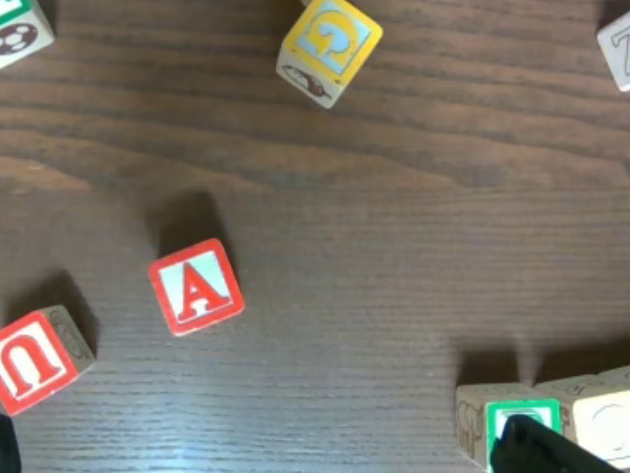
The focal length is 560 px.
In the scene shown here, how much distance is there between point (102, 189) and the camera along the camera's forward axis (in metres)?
0.236

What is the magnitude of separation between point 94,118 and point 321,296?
5.00 inches

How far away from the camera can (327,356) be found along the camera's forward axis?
0.812 feet

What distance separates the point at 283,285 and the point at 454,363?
0.084 meters

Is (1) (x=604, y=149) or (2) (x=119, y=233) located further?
(1) (x=604, y=149)

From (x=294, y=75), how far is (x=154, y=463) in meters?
0.177

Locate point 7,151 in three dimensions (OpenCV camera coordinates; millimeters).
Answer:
(-134, -37, 231)

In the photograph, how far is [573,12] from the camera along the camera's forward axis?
0.274 meters

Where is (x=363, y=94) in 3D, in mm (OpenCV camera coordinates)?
(21, -64, 256)

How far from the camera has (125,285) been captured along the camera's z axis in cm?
23.6

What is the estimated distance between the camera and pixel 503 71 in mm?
267

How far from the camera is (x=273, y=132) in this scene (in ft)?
0.818

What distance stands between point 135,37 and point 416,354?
0.188 meters

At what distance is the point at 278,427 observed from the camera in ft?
0.796

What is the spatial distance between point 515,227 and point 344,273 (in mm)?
81

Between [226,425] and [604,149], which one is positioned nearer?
[226,425]

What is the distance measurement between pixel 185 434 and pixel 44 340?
0.245ft

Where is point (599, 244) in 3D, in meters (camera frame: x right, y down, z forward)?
(0.128, 0.004, 0.269)

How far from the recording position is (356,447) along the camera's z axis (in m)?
0.247

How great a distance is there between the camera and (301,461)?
243 mm

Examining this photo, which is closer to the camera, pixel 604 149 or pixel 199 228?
pixel 199 228
